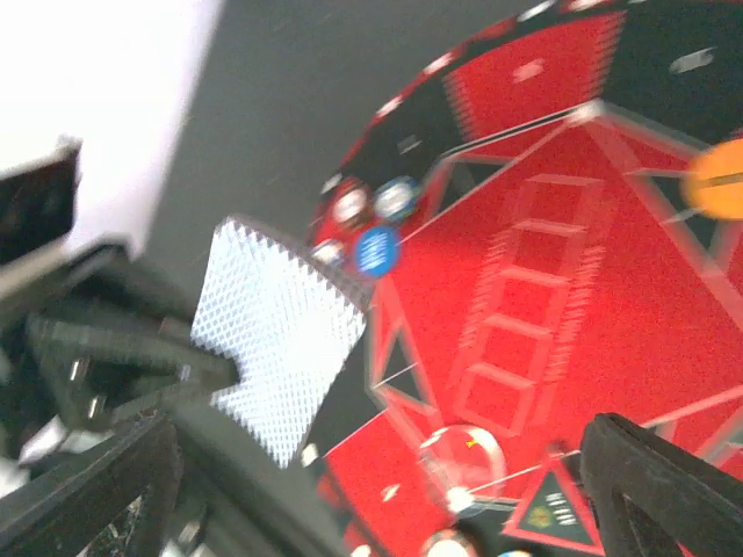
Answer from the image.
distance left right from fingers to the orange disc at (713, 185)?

20.0 cm to the right

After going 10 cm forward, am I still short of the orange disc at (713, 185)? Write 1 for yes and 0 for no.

1

